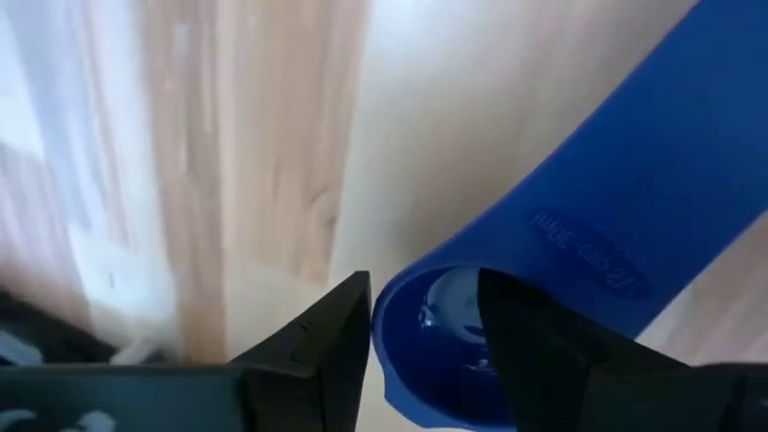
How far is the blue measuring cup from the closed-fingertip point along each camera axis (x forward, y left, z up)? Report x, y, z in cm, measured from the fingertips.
(-3.0, -2.9, 2.2)
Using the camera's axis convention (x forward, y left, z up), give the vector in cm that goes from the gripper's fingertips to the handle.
(-3.5, -3.8, 2.9)
